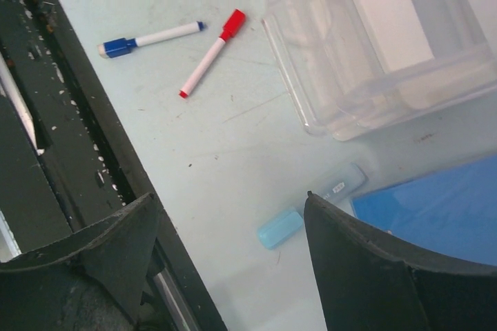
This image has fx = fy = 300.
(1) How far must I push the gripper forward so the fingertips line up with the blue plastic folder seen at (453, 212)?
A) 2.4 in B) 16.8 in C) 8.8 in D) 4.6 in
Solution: A
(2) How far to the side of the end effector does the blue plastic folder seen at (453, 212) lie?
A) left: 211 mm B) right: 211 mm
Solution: B
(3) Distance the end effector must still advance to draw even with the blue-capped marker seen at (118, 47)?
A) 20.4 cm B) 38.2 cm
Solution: A
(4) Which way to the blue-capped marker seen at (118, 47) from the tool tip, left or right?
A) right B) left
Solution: B
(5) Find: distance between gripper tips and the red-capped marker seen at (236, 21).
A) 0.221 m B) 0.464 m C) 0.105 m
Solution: A
